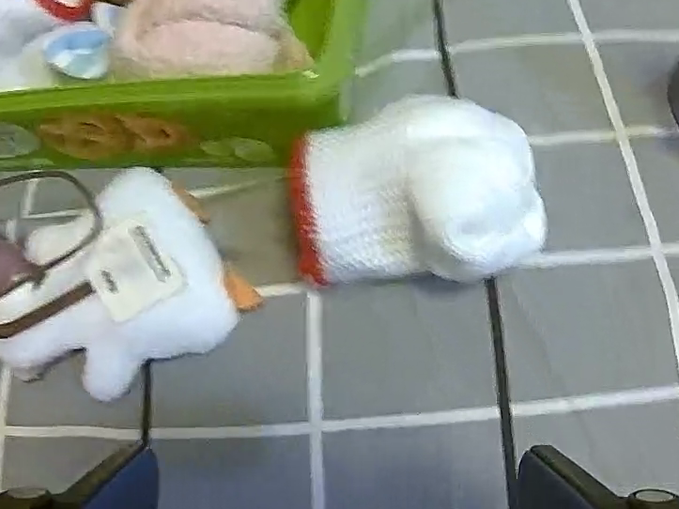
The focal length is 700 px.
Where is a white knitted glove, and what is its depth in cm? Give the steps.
Location: (426, 186)
Edges: (290, 191), (535, 187)
Apparent size = sqrt((535 - 290)^2 + (191 - 187)^2) = 245 px
Physical size: about 8.6 cm
Depth = focal length * physical size / apparent size = 700 * 8.6 / 245 = 24.6 cm
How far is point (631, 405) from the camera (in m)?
0.241
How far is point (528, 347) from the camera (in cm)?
25.7
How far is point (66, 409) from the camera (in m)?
0.279
